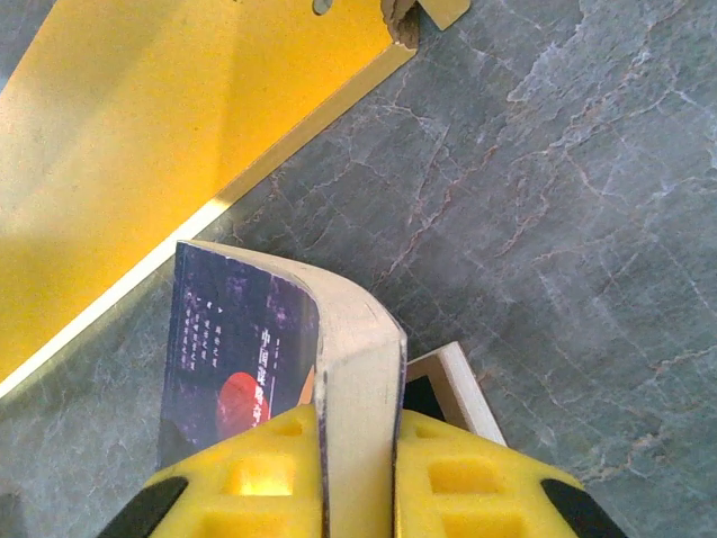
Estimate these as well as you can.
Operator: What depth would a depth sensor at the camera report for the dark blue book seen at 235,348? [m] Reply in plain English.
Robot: The dark blue book seen at 235,348 sits 0.139 m from the camera.
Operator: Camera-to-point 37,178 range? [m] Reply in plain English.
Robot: The camera is separated from point 37,178 by 0.286 m.
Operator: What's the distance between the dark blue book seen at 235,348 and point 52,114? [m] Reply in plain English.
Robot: The distance of the dark blue book seen at 235,348 from point 52,114 is about 0.242 m.
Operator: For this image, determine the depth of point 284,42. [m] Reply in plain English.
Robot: The distance from the camera to point 284,42 is 0.172 m.
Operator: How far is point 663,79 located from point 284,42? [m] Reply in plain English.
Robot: Going straight from point 663,79 to point 284,42 covers 0.131 m.
